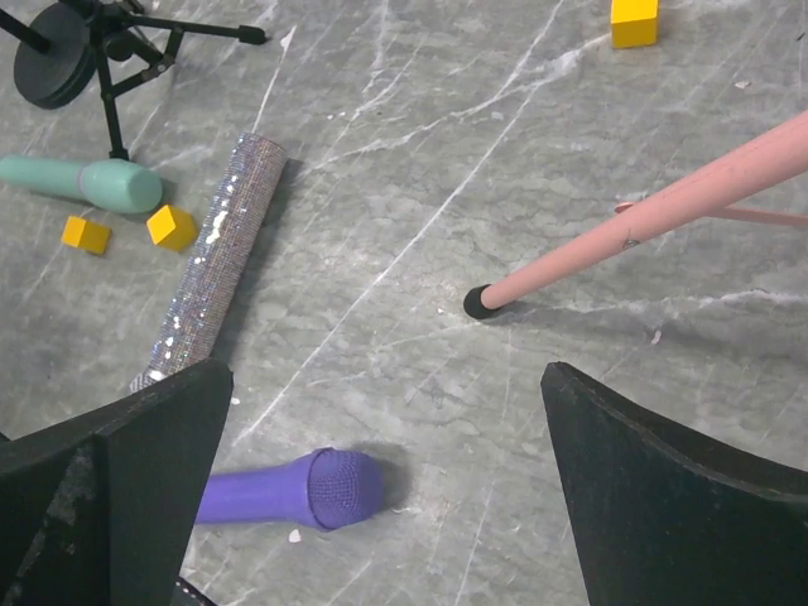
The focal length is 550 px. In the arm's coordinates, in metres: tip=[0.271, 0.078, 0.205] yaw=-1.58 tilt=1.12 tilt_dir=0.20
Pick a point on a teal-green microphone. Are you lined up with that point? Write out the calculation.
Teal-green microphone: pixel (116, 183)
Spot straight below the gripper: (528, 394)
Offset right in the picture ~ -0.313 m
Offset up in the picture ~ 0.171 m
Picture right, in the arm's axes = (cos(yaw), sin(yaw)) = (cos(-1.58), sin(-1.58)) = (-0.009, -1.000)
Picture up, in the arm's axes = (-sin(yaw), cos(yaw)) = (1.000, -0.009)
Move = offset right * picture right + offset up * picture up = -0.313 * (-0.009, -1.000) + 0.171 * (1.000, -0.009) = (0.174, 0.311) m
Goal = tip + move = (0.271, 0.078) + (0.174, 0.311) = (0.445, 0.389) m
Distance to move = sqrt(0.174**2 + 0.311**2) = 0.356 m
Lined up (within 0.02 m)? 0.356 >= 0.02, so no
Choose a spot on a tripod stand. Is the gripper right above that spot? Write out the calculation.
Tripod stand: pixel (94, 37)
Spot straight below the gripper: (528, 394)
Offset right in the picture ~ -0.314 m
Offset up in the picture ~ 0.282 m
Picture right, in the arm's axes = (cos(yaw), sin(yaw)) = (cos(-1.58), sin(-1.58)) = (-0.009, -1.000)
Picture up, in the arm's axes = (-sin(yaw), cos(yaw)) = (1.000, -0.009)
Move = offset right * picture right + offset up * picture up = -0.314 * (-0.009, -1.000) + 0.282 * (1.000, -0.009) = (0.285, 0.311) m
Goal = tip + move = (0.271, 0.078) + (0.285, 0.311) = (0.556, 0.389) m
Distance to move = sqrt(0.285**2 + 0.311**2) = 0.422 m
Lined up (within 0.02 m)? 0.422 >= 0.02, so no
